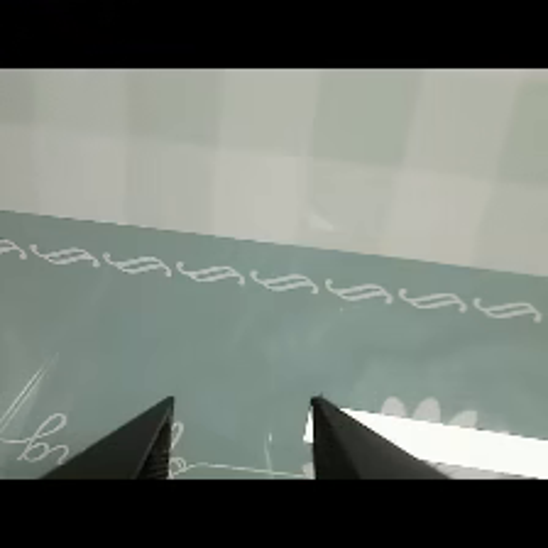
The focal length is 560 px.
Q: Which is more close to camera, the point at x=375, y=123 or the point at x=426, y=382?
A: the point at x=375, y=123
Q: Does the gap between the lens and the point at x=113, y=253 exceed 10 cm?
A: yes
Q: Give the 3D distance separating the point at x=174, y=277 and the point at x=412, y=135. Measure in centimeters.
A: 12.6 cm
